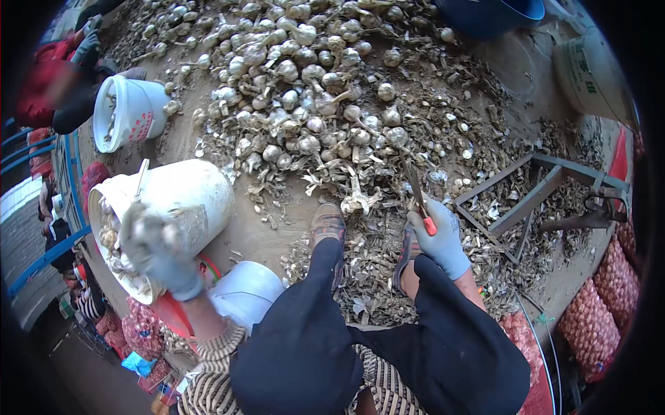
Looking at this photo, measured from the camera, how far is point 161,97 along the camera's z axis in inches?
20.26

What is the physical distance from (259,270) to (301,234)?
0.21m

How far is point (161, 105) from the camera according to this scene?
0.52 meters

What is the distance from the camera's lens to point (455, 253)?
31.5 cm

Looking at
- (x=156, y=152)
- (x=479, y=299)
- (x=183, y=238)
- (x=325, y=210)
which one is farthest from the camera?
(x=156, y=152)

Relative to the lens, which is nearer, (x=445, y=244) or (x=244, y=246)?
(x=445, y=244)

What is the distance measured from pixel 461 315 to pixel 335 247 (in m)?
0.24

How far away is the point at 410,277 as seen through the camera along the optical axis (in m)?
0.48

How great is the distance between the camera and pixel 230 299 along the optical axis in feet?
1.63

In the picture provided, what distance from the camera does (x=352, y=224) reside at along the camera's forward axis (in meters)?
0.57

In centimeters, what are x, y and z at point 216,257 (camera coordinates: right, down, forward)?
(-40.2, 18.9, 71.6)

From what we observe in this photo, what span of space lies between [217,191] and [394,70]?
0.57 metres

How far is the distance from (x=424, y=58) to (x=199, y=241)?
0.73m

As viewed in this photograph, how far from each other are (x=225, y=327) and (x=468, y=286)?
0.44m

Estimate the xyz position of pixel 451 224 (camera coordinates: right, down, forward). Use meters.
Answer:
(0.219, 0.030, 0.316)

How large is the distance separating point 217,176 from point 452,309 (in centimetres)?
64.1

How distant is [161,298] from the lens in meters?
0.59

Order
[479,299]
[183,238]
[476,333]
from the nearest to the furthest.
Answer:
[476,333] < [479,299] < [183,238]

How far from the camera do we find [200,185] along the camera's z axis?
50.1 cm

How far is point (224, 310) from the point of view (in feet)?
1.49

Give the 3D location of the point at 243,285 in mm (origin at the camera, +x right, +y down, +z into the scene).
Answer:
(-232, 228, 560)

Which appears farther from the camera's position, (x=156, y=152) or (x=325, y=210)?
(x=156, y=152)

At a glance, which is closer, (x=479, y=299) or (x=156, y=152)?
(x=479, y=299)
